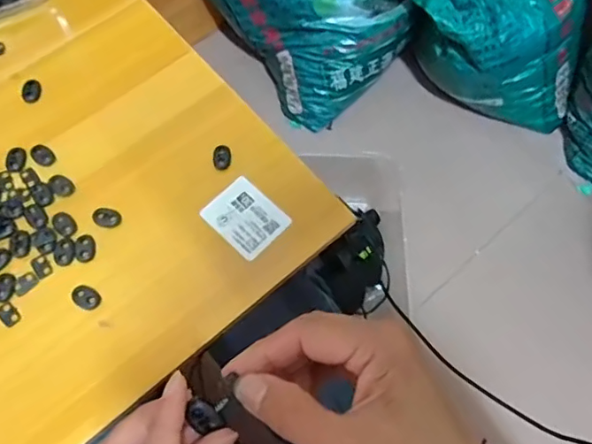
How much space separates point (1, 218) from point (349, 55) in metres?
0.687

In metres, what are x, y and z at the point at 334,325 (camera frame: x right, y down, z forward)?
(0.018, 0.048, 0.248)

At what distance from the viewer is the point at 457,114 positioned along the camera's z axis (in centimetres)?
110.1

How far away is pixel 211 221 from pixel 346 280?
0.476 m

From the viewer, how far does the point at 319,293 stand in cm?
49.8

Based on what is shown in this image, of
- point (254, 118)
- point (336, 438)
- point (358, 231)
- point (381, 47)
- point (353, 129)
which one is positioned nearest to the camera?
point (336, 438)

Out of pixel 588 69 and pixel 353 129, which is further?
pixel 353 129

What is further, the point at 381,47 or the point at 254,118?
the point at 381,47

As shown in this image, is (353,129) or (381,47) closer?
(381,47)

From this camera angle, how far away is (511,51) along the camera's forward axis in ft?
2.851

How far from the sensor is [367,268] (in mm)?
859

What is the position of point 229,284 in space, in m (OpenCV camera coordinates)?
(-0.051, 0.048, 0.411)

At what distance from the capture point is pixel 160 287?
0.406 m

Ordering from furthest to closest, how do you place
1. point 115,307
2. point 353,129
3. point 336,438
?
point 353,129 → point 115,307 → point 336,438

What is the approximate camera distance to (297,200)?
0.433m

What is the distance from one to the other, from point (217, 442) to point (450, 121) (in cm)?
98.4

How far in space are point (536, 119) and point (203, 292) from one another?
86.9 centimetres

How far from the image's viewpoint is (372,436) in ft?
0.737

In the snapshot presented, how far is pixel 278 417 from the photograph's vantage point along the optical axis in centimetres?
23.9

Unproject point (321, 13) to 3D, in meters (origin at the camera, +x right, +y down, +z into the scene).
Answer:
(0.043, -0.352, 0.906)

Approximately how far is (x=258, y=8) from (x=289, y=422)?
814 mm

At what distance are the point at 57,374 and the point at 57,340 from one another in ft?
0.078

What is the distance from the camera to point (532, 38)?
871 millimetres
